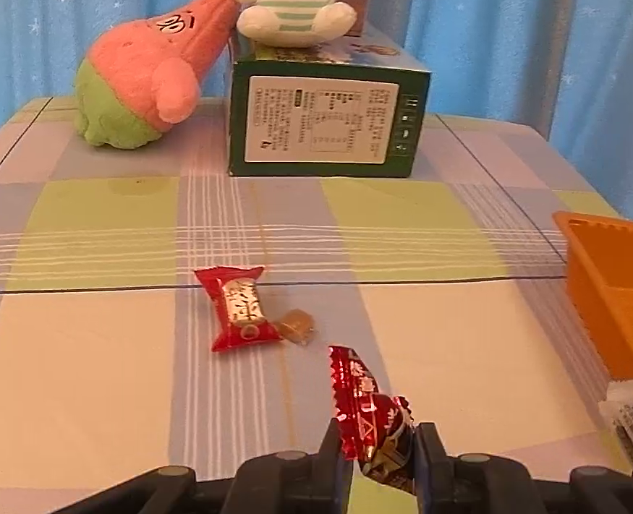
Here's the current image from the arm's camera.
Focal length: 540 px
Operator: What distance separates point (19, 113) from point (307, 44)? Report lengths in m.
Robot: approx. 0.446 metres
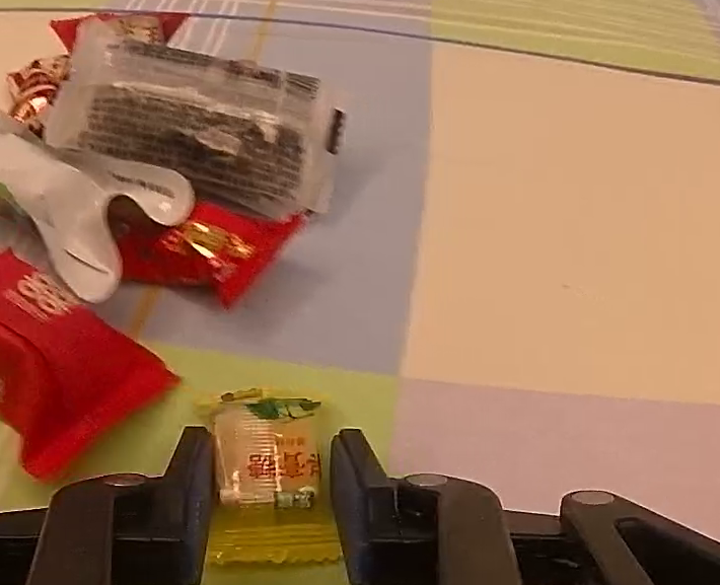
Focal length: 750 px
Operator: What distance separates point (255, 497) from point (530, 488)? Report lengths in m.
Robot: approx. 0.075 metres
